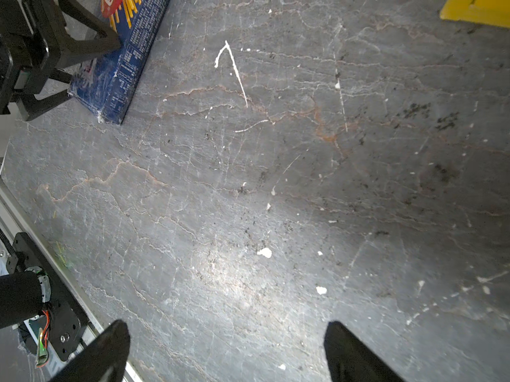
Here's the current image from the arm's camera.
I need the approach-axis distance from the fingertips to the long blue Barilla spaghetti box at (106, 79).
approximately 221 millimetres

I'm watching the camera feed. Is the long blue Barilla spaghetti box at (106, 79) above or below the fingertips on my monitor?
above

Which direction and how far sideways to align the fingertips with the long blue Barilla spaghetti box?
left: 133 millimetres

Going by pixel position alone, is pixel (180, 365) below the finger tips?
yes

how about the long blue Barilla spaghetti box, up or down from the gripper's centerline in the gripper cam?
up

